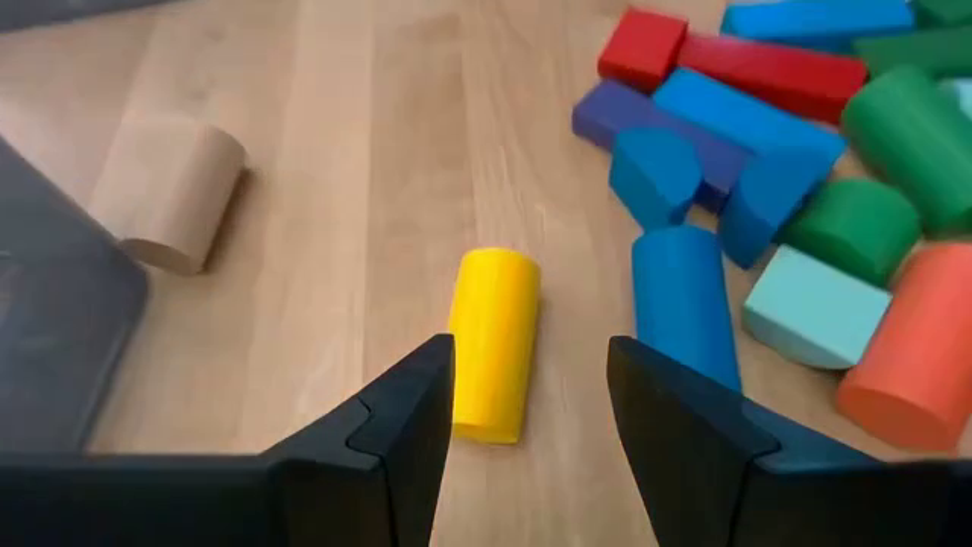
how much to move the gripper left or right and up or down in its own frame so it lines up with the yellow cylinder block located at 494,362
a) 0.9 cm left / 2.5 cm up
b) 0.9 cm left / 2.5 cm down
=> b
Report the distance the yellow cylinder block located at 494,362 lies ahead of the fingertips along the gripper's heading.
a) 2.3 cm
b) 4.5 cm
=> b
